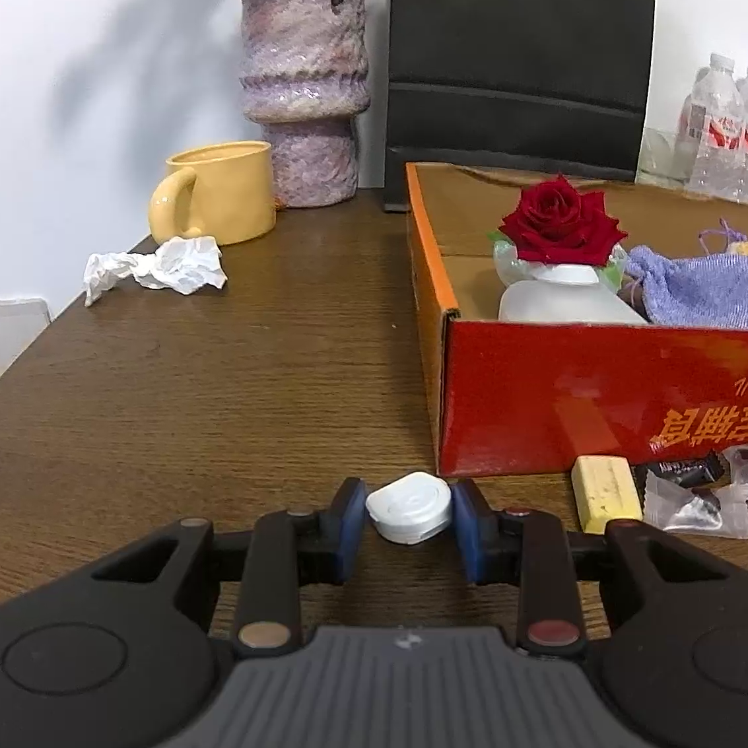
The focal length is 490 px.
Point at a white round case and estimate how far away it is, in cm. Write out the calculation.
Location: (410, 508)
Edge pixels: (398, 479), (427, 539)
Size in pixels = √((427 - 398)² + (539 - 479)²) = 67 px
Physical size ≈ 2.2 cm
Depth = focal length · physical size / size in pixels = 490 · 2.2 / 67 = 16.1 cm
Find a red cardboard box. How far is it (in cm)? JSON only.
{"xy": [678, 390], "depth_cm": 16.5}
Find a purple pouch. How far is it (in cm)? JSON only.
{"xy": [729, 291], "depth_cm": 24.1}
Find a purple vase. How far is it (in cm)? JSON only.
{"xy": [304, 93], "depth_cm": 39.8}
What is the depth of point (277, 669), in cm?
5.1
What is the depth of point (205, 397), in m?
0.227
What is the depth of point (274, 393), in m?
0.232
